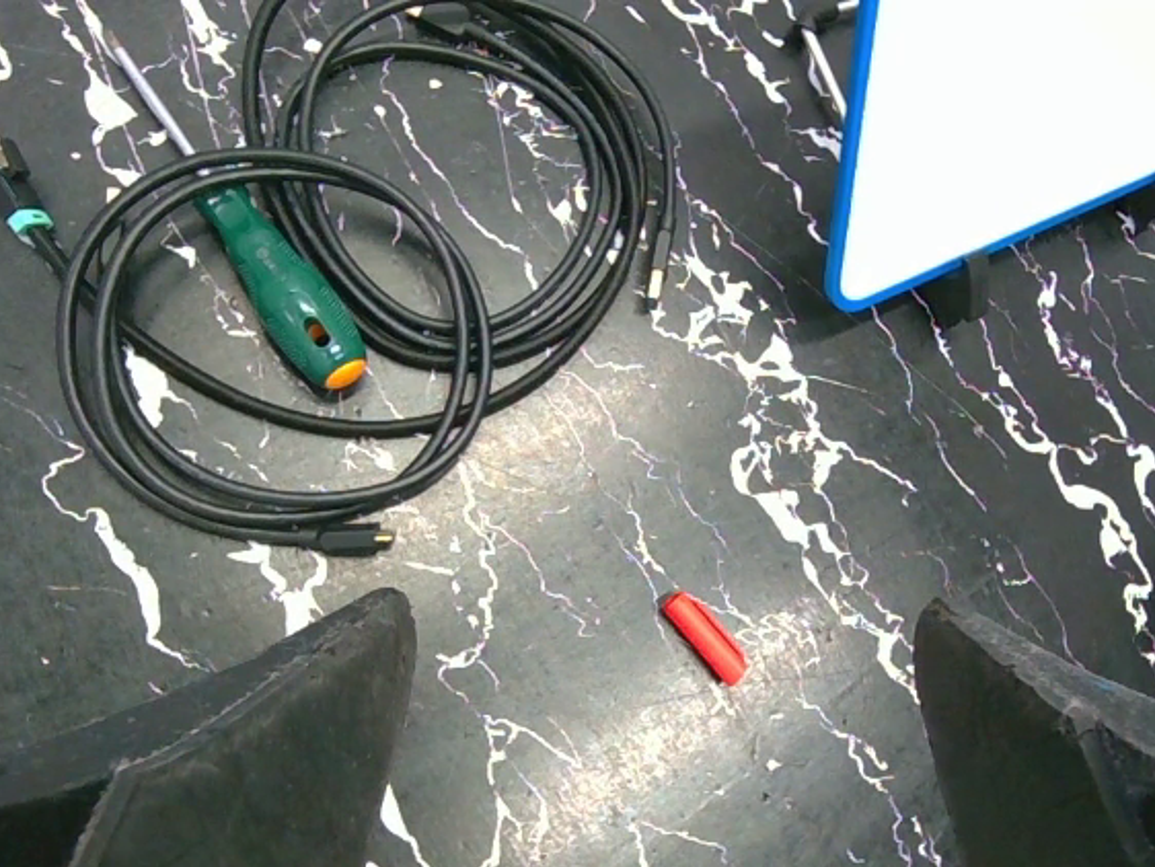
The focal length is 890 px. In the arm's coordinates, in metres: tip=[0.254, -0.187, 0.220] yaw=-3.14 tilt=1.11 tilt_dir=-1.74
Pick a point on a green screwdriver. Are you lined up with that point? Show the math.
Green screwdriver: at (288, 309)
Where the gripper would land, going straight down: (490, 649)
Gap right in the image ≈ -0.079 m
Gap up in the image ≈ 0.116 m
Image right, in the arm's axes = (cos(yaw), sin(yaw)) = (cos(-3.14), sin(-3.14)) = (-1.000, -0.002)
Image up, in the arm's axes = (-sin(yaw), cos(yaw)) = (0.002, -1.000)
Move = gap right * image right + gap up * image up = -0.079 * (-1.000, -0.002) + 0.116 * (0.002, -1.000) = (0.079, -0.116) m
Goal = tip + move = (0.254, -0.187) + (0.079, -0.116) = (0.333, -0.303) m
Length of the move = sqrt(0.079^2 + (-0.116)^2) = 0.140 m
Lined up (within 0.02 m)? 0.140 >= 0.02, so no
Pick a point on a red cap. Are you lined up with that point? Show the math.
Red cap: at (703, 639)
Where the gripper would land, going straight down: (490, 649)
Gap right in the image ≈ 0.083 m
Gap up in the image ≈ 0.004 m
Image right, in the arm's axes = (cos(yaw), sin(yaw)) = (cos(-3.14), sin(-3.14)) = (-1.000, -0.002)
Image up, in the arm's axes = (-sin(yaw), cos(yaw)) = (0.002, -1.000)
Move = gap right * image right + gap up * image up = 0.083 * (-1.000, -0.002) + 0.004 * (0.002, -1.000) = (-0.083, -0.004) m
Goal = tip + move = (0.254, -0.187) + (-0.083, -0.004) = (0.171, -0.191) m
Length of the move = sqrt((-0.083)^2 + (-0.004)^2) = 0.083 m
Lined up (within 0.02 m)? 0.083 >= 0.02, so no
